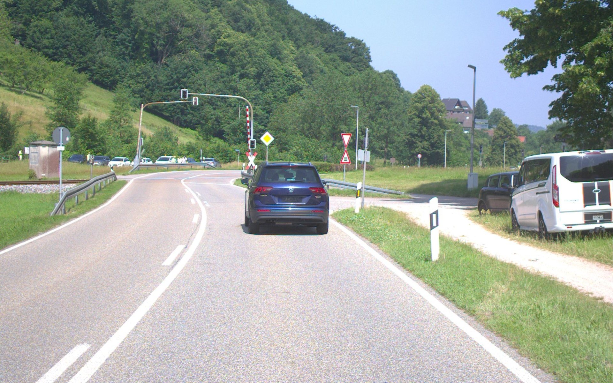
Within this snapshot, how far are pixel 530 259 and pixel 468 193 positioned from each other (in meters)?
34.0

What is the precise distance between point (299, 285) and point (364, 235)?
10.1 meters

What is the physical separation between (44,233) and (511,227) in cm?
1144

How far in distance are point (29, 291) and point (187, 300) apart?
2.28 metres

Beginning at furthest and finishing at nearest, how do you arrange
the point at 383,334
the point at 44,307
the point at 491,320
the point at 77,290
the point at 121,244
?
the point at 121,244, the point at 77,290, the point at 44,307, the point at 491,320, the point at 383,334

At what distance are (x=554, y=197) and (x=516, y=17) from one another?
14.6 m

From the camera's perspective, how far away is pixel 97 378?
8.13m

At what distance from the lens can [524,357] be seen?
9.14 m

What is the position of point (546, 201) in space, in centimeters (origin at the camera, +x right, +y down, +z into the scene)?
(534, 30, 2417)

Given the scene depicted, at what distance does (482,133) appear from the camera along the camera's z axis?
52.5 metres

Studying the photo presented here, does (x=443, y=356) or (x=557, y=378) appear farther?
(x=443, y=356)

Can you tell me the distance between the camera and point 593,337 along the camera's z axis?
31.9ft

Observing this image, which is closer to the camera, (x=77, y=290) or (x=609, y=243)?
(x=77, y=290)

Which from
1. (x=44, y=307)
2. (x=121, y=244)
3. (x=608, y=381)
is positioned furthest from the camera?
(x=121, y=244)

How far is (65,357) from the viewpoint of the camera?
898cm

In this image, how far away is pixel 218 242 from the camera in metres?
22.6

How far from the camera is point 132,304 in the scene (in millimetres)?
12453

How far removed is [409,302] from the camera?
12860 millimetres

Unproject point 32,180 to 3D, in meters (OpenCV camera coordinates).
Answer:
(-15.71, -0.40, 63.23)

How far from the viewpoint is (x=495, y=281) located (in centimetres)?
1430

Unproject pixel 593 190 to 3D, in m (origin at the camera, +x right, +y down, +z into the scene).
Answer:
(6.00, 0.06, 22.76)

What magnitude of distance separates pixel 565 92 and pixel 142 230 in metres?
18.1

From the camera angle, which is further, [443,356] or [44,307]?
[44,307]
